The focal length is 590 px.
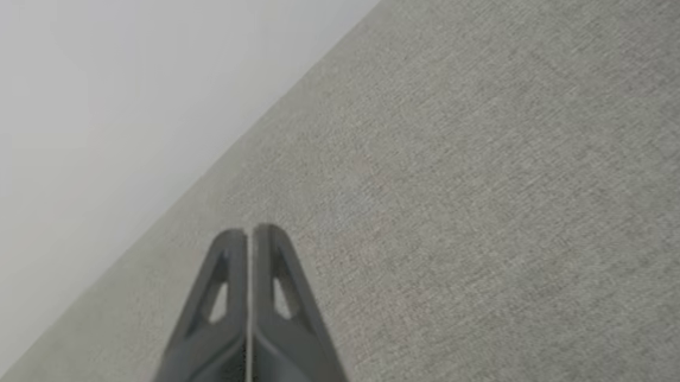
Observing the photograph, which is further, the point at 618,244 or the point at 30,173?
the point at 30,173

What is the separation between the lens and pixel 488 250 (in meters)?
0.222

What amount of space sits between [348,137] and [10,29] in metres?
0.415

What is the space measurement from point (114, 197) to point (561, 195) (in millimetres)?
566

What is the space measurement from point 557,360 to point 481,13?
0.188 meters

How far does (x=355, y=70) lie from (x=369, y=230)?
0.143 m

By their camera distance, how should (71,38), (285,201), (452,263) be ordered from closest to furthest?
(452,263) → (285,201) → (71,38)

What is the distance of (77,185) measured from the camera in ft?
2.122

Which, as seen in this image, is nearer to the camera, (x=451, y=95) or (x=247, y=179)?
(x=451, y=95)

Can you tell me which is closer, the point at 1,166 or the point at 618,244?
the point at 618,244

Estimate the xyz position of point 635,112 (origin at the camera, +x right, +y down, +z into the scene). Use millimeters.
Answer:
(98, -27, 215)

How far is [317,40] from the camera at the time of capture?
2.076 ft

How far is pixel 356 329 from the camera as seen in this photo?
241 mm

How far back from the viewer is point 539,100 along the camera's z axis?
0.248 meters

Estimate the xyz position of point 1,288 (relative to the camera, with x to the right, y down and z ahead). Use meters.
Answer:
(-0.428, 0.125, 0.686)

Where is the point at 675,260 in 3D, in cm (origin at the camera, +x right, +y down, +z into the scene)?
(9.3, 1.9, 18.1)

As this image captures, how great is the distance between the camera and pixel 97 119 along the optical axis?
61.4cm

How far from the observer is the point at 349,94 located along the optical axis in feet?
1.188

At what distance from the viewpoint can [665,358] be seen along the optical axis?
0.170 m

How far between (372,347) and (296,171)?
0.148m

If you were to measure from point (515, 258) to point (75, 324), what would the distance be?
38.9cm

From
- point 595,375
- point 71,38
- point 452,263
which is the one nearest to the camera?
point 595,375

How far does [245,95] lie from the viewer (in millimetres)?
645
